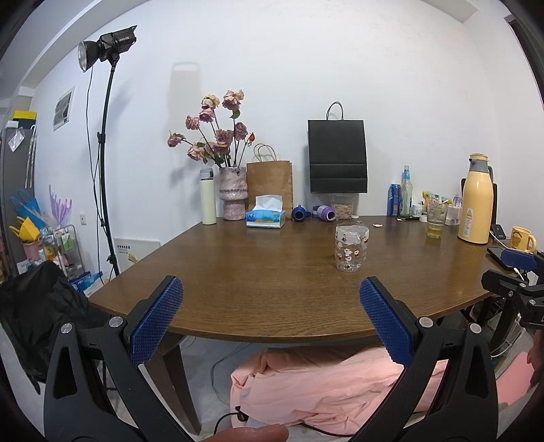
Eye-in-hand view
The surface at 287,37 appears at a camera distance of 841 millimeters.
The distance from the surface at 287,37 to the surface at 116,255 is 1772 millimeters.
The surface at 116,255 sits 1175 millimeters from the camera.
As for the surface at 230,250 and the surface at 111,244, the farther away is the surface at 111,244.
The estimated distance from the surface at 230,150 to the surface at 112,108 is 1010 millimeters.
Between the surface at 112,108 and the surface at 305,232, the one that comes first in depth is the surface at 305,232.
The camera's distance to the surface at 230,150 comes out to 885 millimeters.
